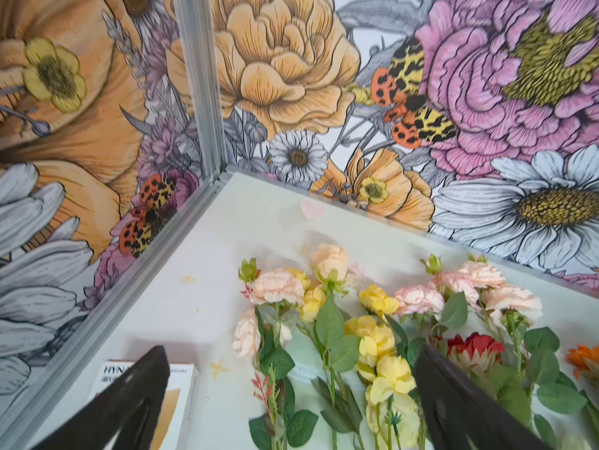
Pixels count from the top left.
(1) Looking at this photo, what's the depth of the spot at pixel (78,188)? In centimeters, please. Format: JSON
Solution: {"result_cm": 26.9}
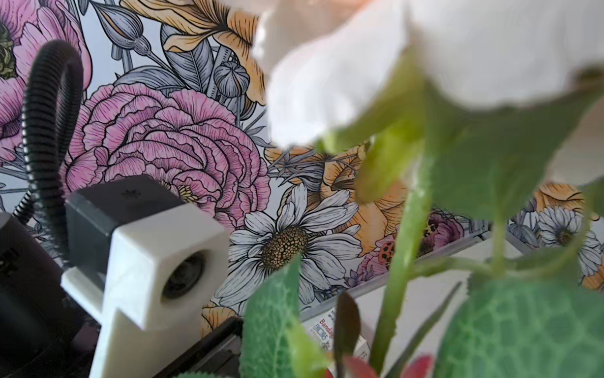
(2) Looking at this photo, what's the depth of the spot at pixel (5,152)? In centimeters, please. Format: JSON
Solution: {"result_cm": 51.2}
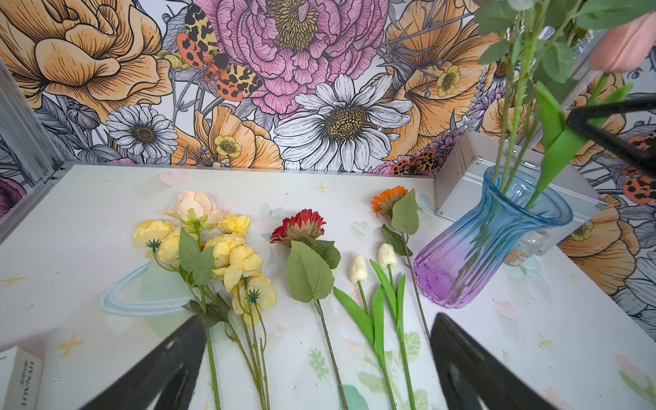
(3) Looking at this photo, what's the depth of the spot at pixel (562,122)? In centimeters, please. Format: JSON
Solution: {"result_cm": 24.2}
